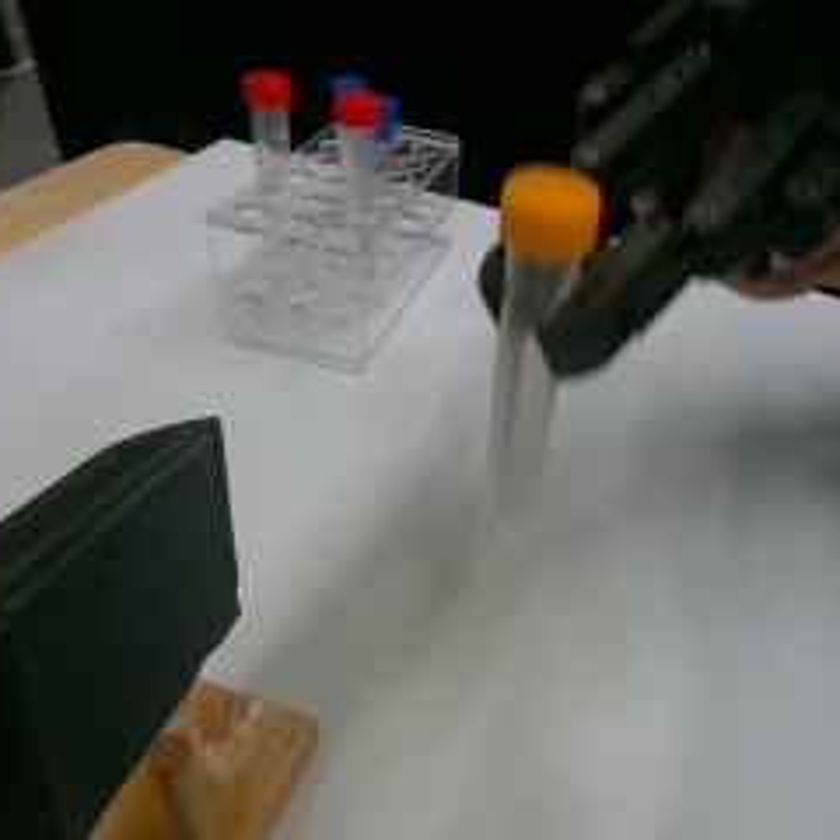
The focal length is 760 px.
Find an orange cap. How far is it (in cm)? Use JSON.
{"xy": [551, 194], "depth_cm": 15.8}
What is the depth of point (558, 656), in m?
0.28
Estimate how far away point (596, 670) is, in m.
0.28
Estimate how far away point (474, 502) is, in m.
0.34
